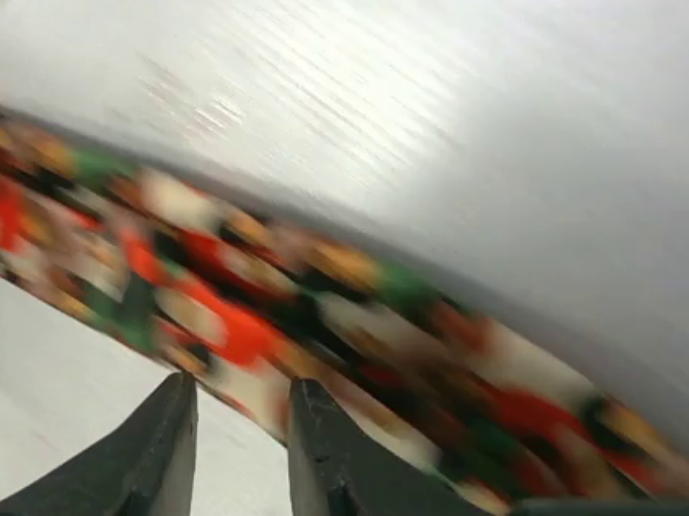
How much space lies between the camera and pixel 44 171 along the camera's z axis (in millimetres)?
190

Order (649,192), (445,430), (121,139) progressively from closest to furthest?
(649,192), (445,430), (121,139)

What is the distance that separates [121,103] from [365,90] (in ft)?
0.224

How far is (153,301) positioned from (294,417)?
3.11 inches

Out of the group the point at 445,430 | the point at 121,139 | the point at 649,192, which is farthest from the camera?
the point at 121,139

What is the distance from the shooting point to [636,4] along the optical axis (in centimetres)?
12.5

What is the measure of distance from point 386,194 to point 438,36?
34mm

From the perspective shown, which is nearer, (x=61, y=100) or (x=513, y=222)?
(x=513, y=222)

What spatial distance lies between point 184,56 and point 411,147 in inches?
2.31

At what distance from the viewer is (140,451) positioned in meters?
0.094

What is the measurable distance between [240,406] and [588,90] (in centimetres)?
11.3

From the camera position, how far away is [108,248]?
0.188m

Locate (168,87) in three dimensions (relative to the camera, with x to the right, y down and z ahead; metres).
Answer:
(-0.043, -0.042, 0.171)

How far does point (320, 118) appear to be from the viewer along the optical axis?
157 millimetres

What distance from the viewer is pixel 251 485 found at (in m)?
0.214

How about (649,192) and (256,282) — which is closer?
(649,192)

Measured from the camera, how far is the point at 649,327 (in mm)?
143

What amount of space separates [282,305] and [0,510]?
0.100 m

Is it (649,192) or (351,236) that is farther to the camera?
(351,236)

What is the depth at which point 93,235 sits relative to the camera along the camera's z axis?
0.619 feet

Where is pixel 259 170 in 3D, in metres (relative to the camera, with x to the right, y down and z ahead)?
(-0.021, -0.021, 0.169)

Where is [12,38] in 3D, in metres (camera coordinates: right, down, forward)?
(-0.091, -0.060, 0.187)

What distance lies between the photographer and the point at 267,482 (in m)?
0.211
